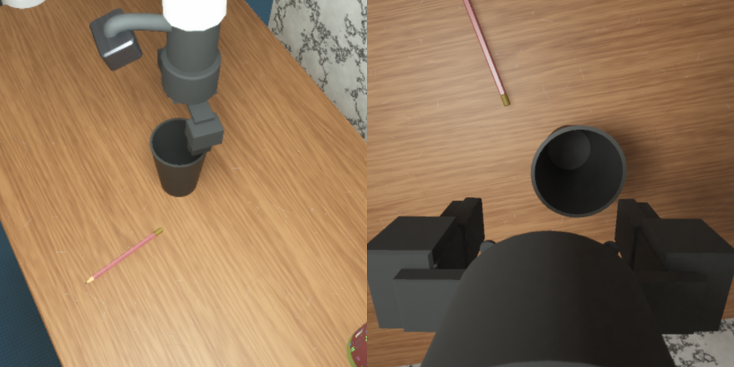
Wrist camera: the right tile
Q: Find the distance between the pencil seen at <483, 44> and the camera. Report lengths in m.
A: 0.266
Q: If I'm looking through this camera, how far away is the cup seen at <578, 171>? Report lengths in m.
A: 0.300
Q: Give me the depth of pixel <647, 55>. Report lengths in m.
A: 0.277
